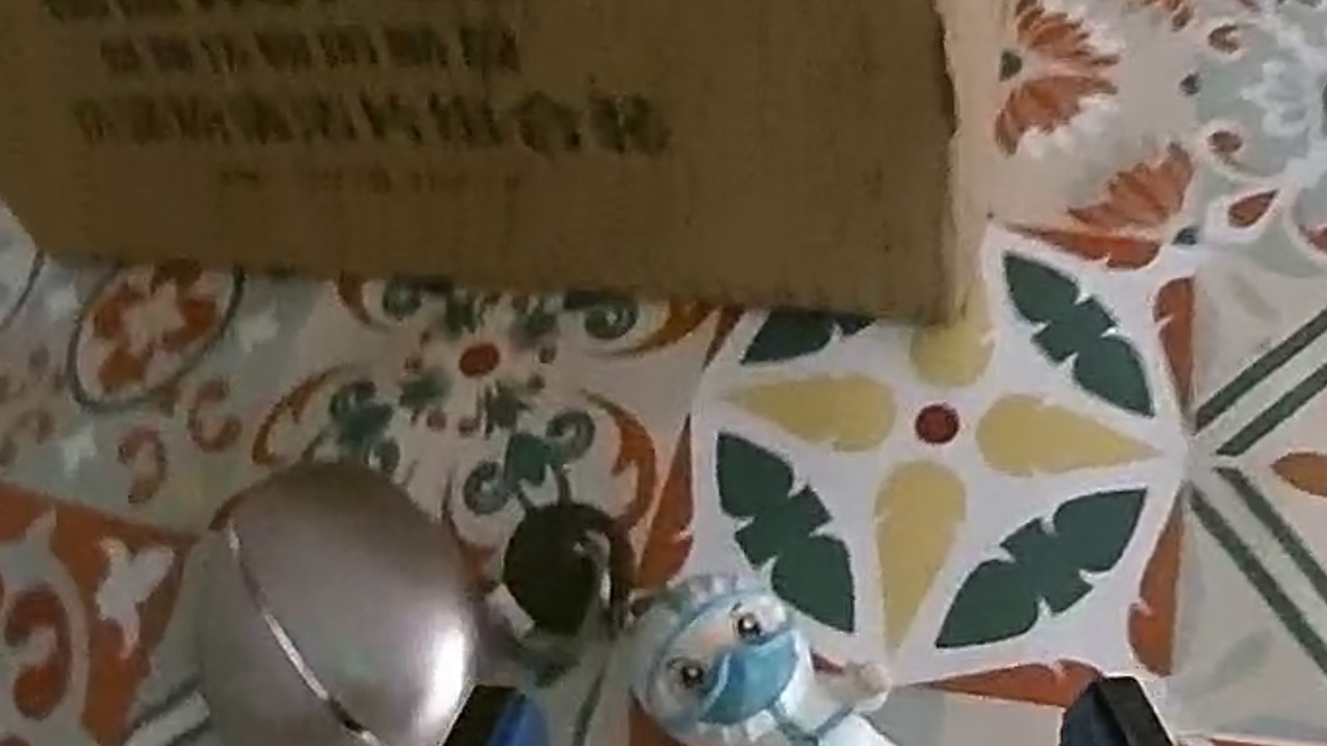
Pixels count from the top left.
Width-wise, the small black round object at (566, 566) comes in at 22 mm.
